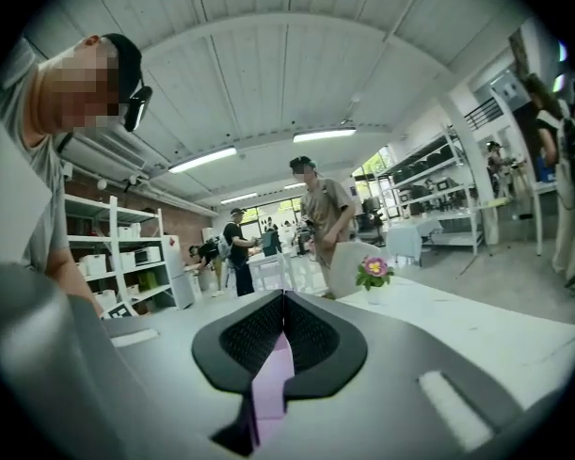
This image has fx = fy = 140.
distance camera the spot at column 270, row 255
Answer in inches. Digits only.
78.1
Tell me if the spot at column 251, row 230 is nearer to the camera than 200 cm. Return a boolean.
false
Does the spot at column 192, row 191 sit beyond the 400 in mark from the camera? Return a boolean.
false
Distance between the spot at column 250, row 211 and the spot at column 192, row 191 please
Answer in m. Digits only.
2.036
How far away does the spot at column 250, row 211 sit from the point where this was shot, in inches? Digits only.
191.9
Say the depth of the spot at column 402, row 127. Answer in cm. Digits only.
230.1
